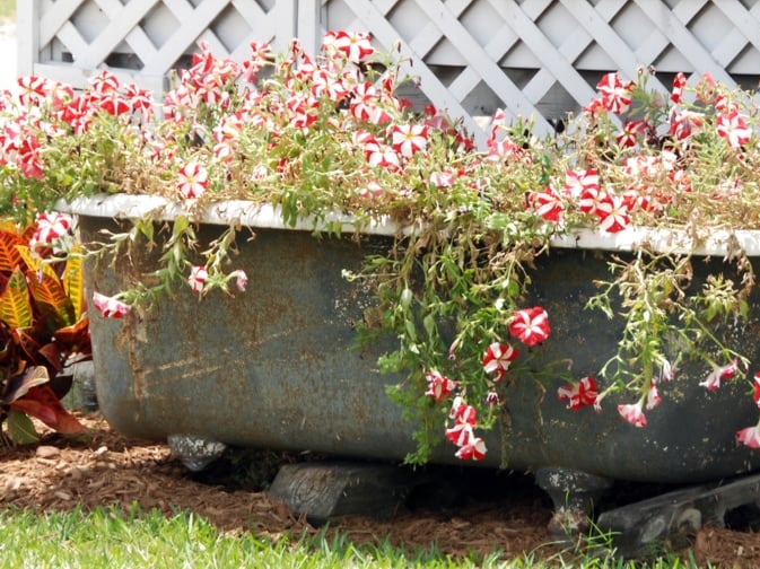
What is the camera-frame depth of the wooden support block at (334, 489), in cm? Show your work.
Opposite edges: (267, 491), (413, 487)
Physical size parallel to the image plane ~ 30.4 cm
Size in pixels = sqrt((413 - 267)**2 + (491 - 487)**2) = 146 px
Focal length ~ 2860 px
Depth = focal length * physical size / size in pixels = 2860 * 30.4 / 146 = 595.5 cm
